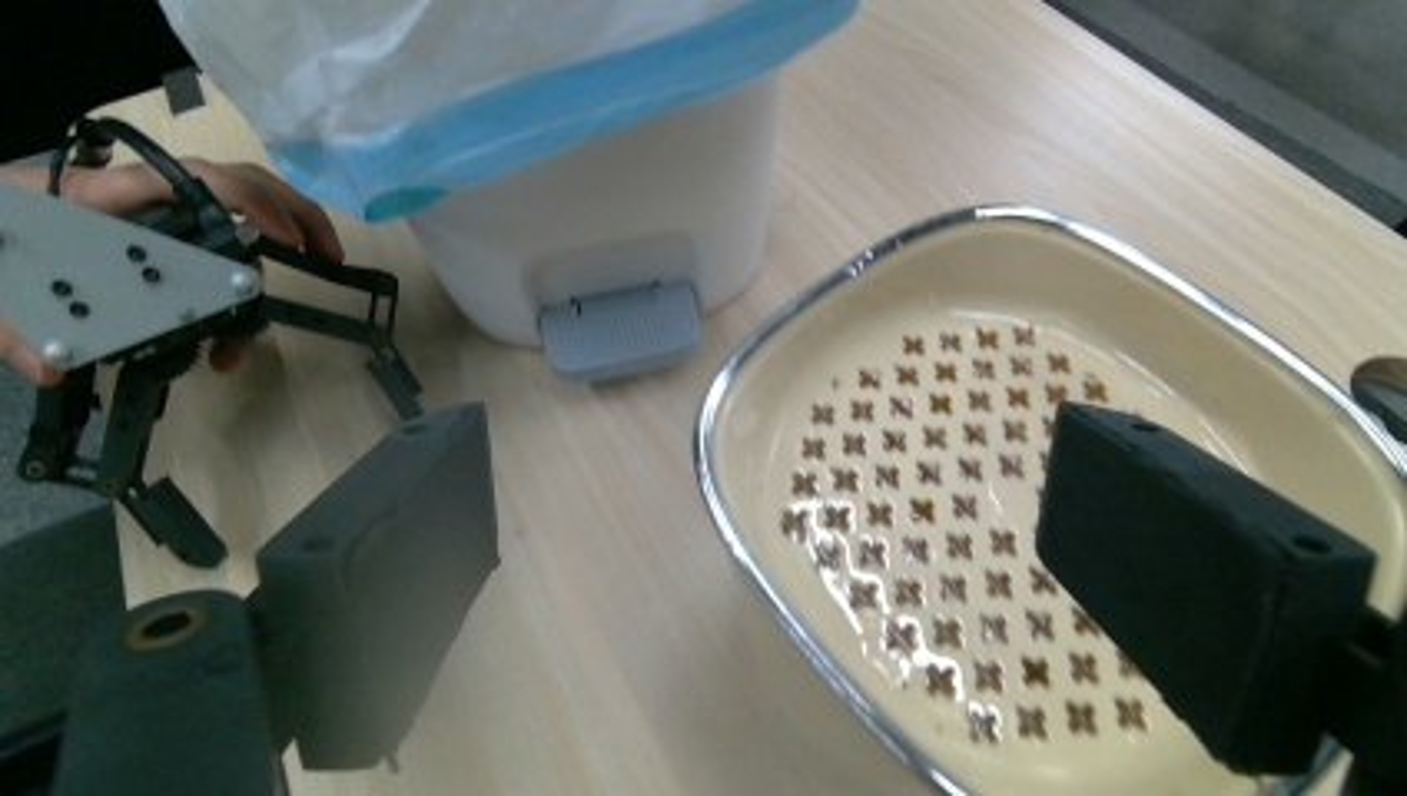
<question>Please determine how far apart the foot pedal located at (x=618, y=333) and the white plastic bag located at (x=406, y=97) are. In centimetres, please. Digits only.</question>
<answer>14.7</answer>
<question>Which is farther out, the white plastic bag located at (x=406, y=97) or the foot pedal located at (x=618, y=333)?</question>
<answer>foot pedal</answer>
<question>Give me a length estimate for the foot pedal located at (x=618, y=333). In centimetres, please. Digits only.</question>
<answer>6.7</answer>
